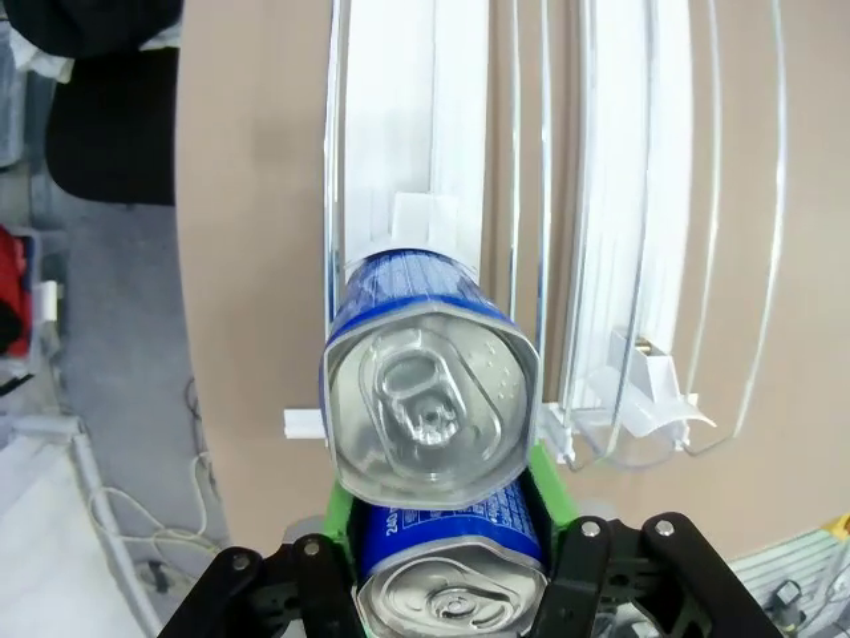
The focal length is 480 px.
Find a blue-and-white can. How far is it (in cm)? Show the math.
Location: (429, 384)
Opposite edges: (322, 379), (537, 379)
Apparent span = 537 - 322 = 215 px
True span ≈ 4.5 cm
Distance from the camera = focal length × true span / apparent span = 480 × 4.5 / 215 = 10.0 cm
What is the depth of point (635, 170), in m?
0.22
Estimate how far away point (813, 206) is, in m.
0.25
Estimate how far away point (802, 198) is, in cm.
24.4
